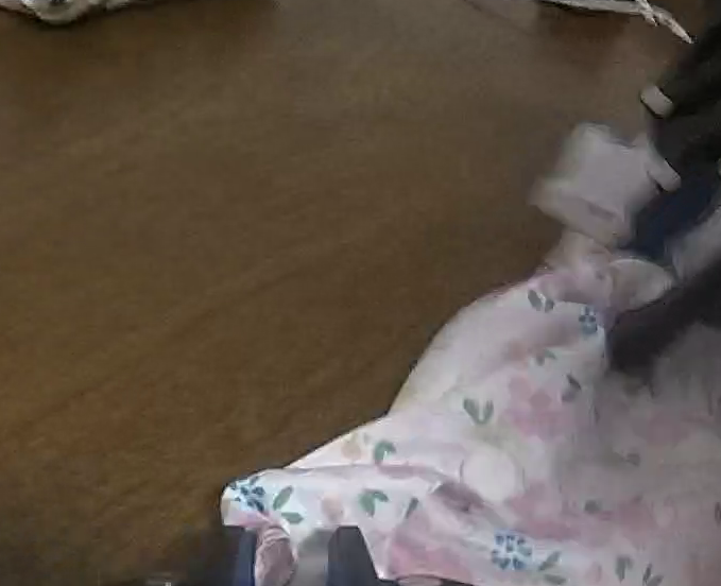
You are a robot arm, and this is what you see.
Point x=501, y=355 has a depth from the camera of 8.0 inches.
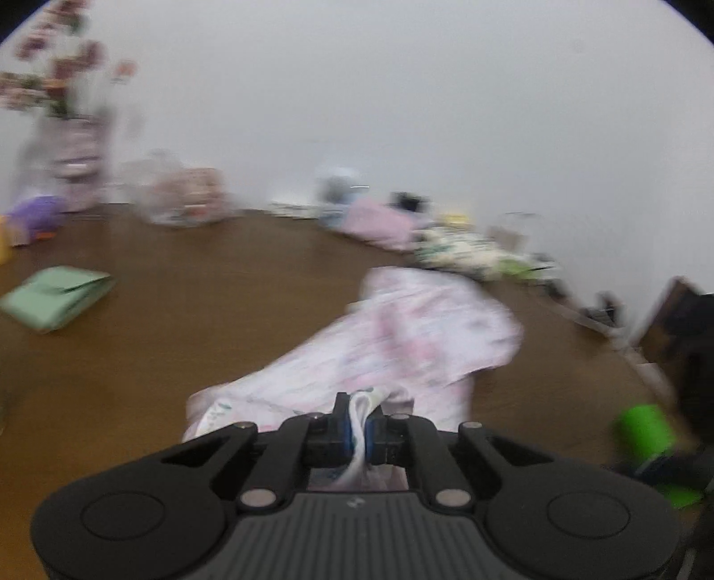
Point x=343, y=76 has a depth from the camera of 23.2 inches.
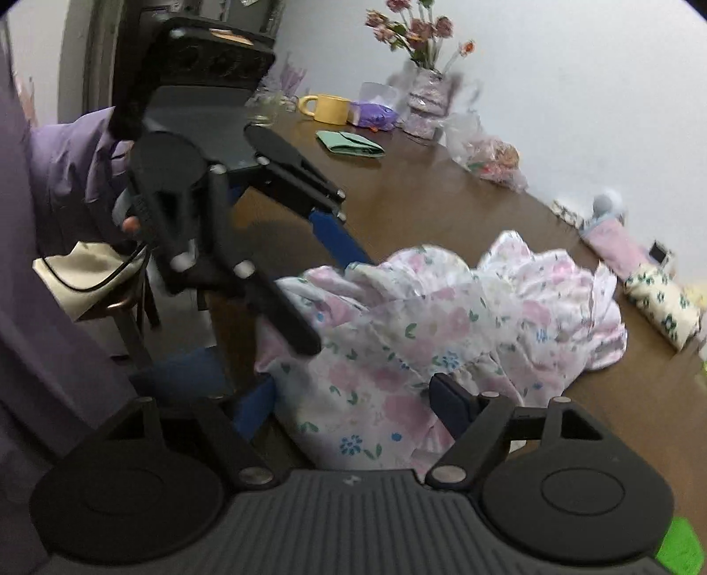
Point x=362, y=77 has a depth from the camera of 54.6 inches.
